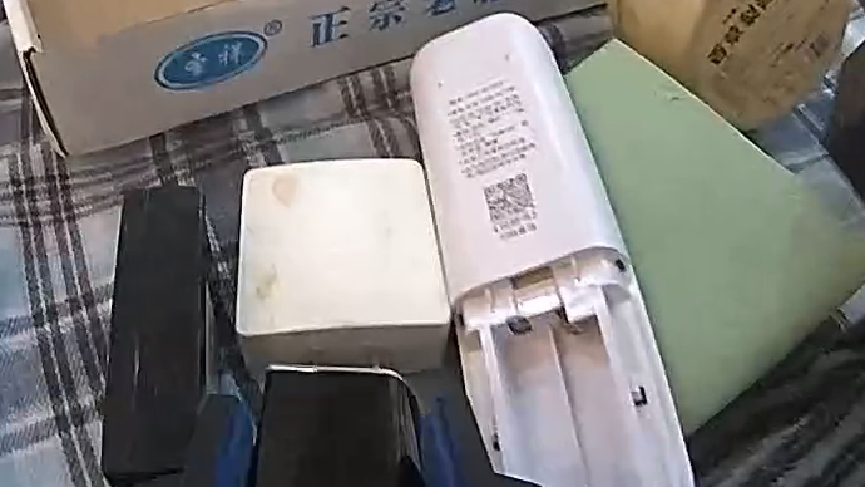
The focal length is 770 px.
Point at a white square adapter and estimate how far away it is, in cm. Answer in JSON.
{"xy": [339, 270], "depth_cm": 16.8}
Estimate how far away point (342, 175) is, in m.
0.19
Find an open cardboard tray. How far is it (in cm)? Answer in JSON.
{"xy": [138, 75], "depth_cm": 19.6}
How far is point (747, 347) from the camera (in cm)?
14.0
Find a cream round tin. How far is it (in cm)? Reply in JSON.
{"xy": [727, 6], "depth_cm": 18.4}
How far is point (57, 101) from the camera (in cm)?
19.0
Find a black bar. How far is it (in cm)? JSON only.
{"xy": [157, 326], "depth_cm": 14.6}
